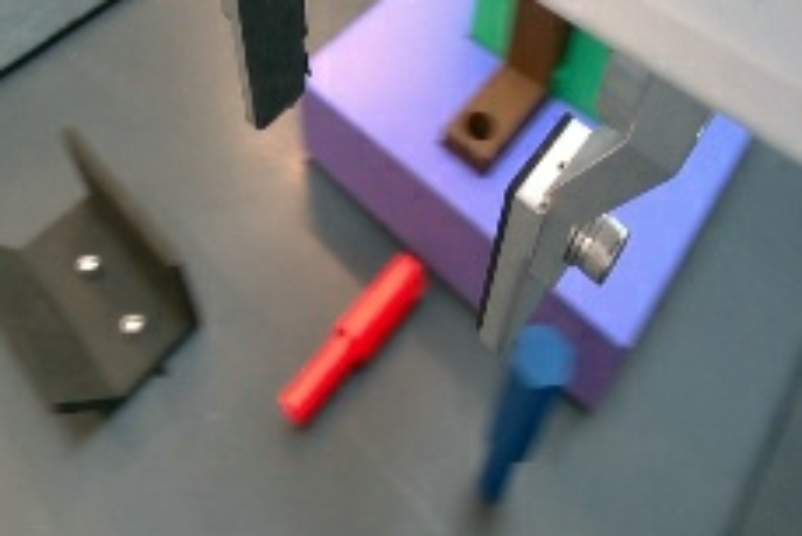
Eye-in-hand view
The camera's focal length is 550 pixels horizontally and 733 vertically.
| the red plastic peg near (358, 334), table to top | 2 centimeters |
